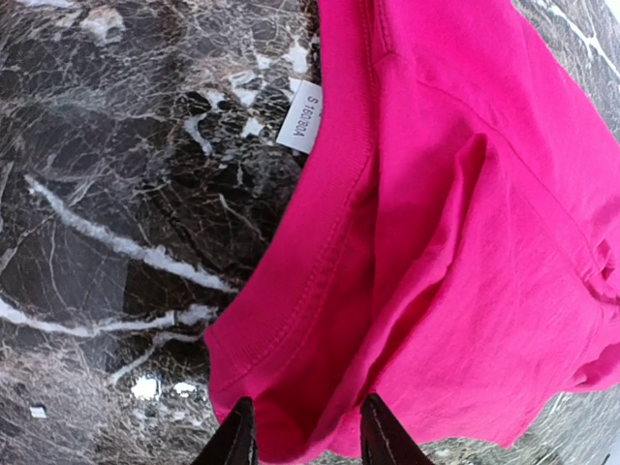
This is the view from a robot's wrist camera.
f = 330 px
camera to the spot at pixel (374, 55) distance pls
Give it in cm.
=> 9.5 cm
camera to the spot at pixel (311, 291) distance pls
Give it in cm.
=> 10.4 cm
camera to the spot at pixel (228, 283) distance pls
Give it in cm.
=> 10.6 cm
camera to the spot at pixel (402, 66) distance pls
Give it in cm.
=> 9.4 cm
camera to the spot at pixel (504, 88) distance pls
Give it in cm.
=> 11.5 cm
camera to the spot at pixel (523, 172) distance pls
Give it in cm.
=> 12.8 cm
